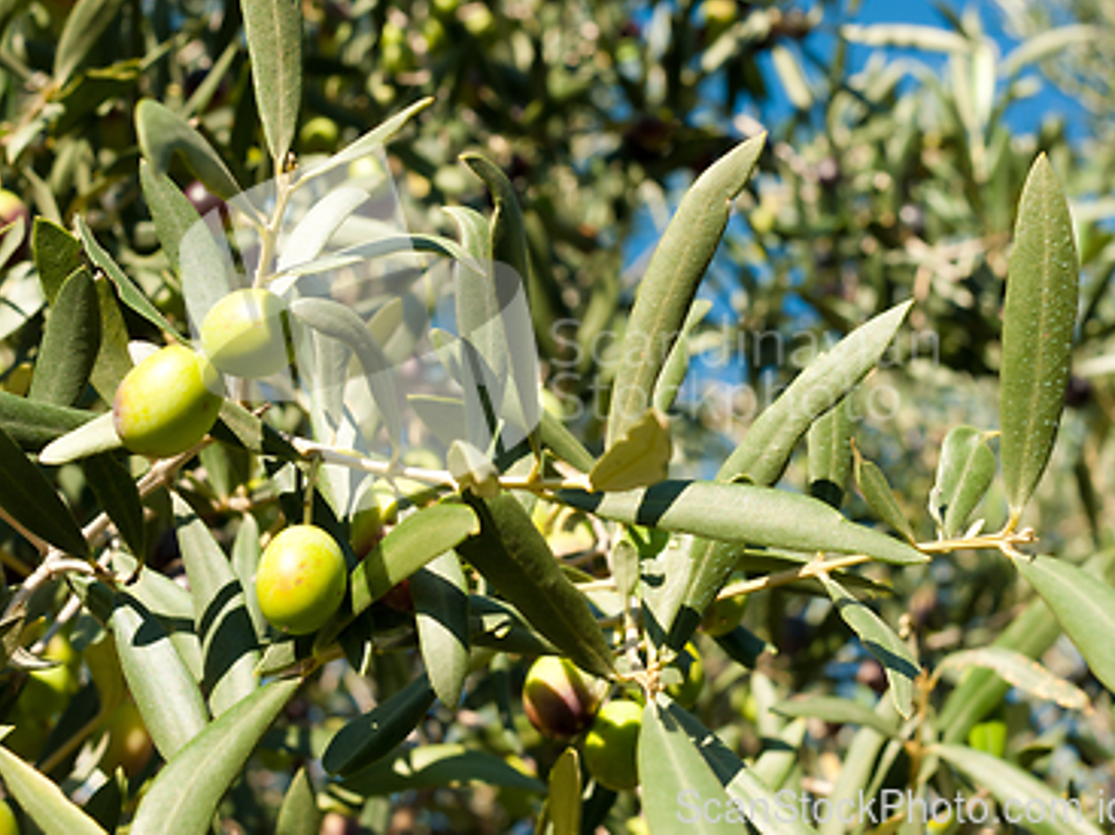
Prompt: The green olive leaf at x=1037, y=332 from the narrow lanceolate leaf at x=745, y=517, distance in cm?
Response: 6.1 cm.

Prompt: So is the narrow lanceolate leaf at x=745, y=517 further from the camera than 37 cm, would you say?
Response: Nope.

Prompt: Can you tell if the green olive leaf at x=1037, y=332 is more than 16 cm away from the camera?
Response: Yep.

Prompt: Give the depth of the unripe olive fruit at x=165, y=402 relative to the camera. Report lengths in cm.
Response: 20.0 cm.

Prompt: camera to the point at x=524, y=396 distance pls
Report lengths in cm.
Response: 21.8 cm.

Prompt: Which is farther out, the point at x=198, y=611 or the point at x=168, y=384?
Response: The point at x=198, y=611.

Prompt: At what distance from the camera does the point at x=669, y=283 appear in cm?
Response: 22.3 cm.

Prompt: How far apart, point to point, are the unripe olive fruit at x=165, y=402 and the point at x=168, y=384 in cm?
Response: 0.3 cm.

